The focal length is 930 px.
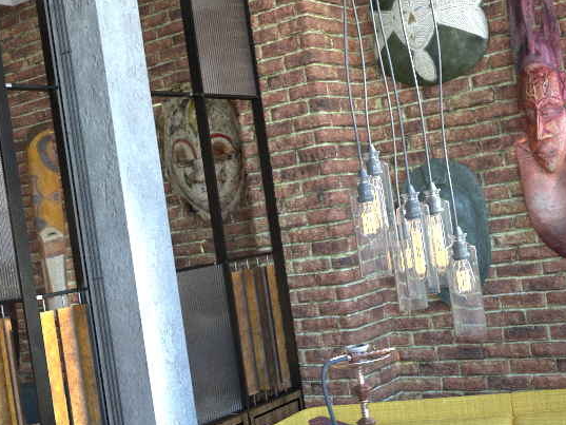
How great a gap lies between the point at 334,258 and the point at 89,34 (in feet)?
4.72

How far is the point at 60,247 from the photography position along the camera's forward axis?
5.20 meters

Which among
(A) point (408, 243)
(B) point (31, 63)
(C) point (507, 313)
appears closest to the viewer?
(A) point (408, 243)

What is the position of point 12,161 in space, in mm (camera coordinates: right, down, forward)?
(-833, -155, 2844)

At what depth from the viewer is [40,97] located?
5.29 meters

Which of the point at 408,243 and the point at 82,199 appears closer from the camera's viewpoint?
the point at 408,243

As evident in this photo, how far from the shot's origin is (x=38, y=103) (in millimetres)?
5292

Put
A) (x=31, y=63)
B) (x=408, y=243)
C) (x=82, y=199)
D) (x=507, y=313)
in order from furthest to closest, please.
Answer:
(x=31, y=63) > (x=507, y=313) > (x=82, y=199) > (x=408, y=243)

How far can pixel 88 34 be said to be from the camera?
2.94m

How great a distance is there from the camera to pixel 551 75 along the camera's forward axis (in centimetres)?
355

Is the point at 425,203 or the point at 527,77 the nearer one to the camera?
the point at 425,203

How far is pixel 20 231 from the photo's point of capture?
2.83 meters

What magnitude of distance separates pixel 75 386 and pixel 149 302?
37cm

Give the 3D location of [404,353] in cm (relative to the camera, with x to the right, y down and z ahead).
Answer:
(54, 63, 410)

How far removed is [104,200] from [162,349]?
51cm

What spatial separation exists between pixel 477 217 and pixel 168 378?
1514mm

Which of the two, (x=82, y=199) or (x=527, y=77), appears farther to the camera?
(x=527, y=77)

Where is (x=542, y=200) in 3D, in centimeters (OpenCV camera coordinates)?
(101, -4, 365)

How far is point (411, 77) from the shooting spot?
3906 mm

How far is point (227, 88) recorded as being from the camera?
12.5 ft

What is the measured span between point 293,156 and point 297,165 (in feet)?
0.13

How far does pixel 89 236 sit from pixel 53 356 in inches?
15.8

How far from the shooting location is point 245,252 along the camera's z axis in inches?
179
